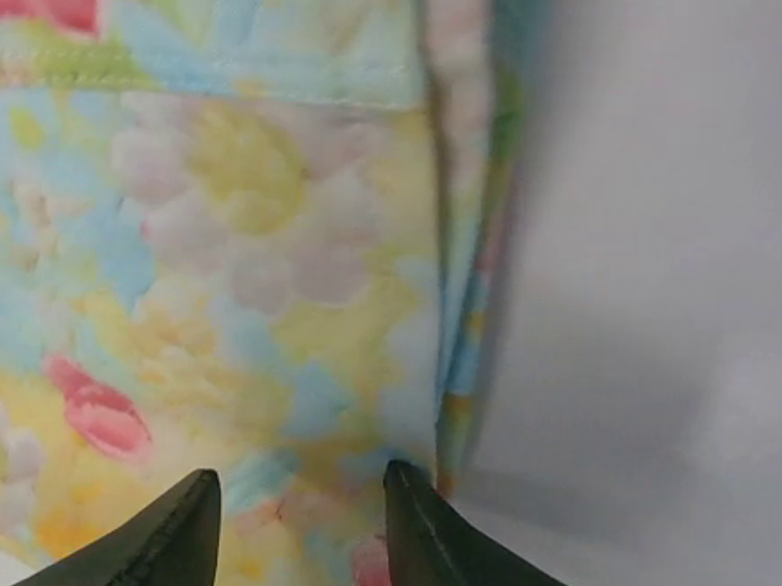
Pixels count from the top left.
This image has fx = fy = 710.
(1) How far does the hand have to reach forward to get level with the cloth at column 113, row 227, in m? Tell me briefly.
Solution: Something like 0.043 m.
(2) Where does the cloth at column 113, row 227 sit, left or right, with respect to the gripper? Tell me briefly.
Solution: Easy: left.
